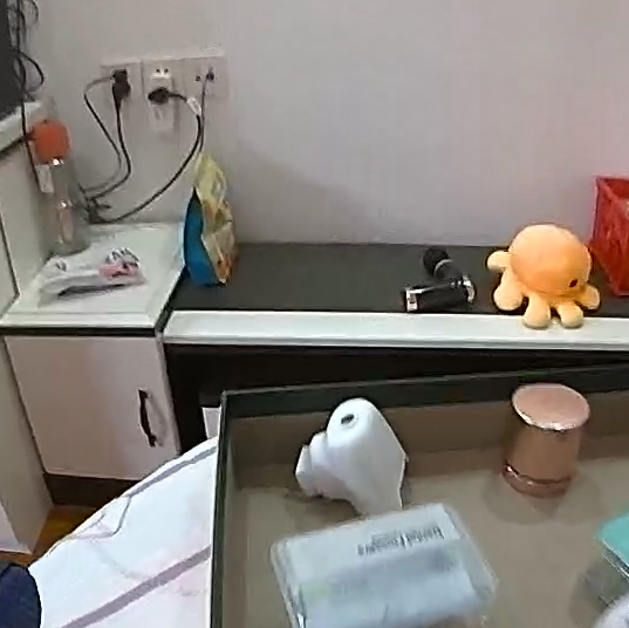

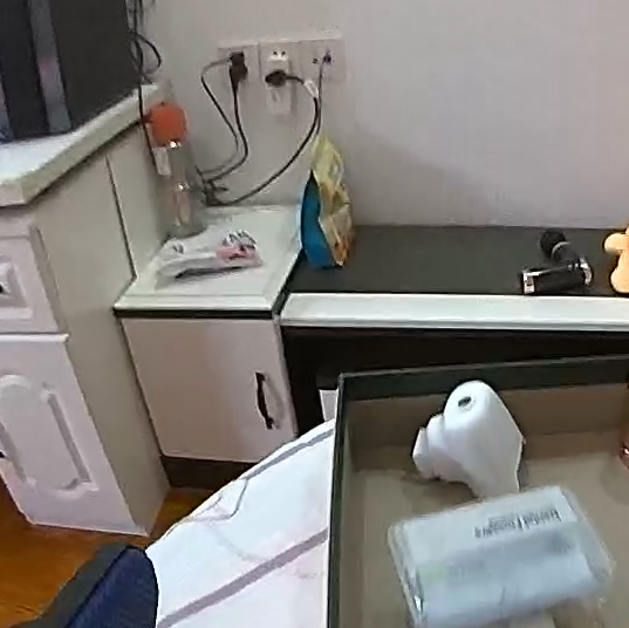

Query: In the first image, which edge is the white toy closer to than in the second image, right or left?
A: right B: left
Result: B: left
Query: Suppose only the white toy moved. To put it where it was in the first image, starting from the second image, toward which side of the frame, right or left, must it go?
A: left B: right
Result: A: left
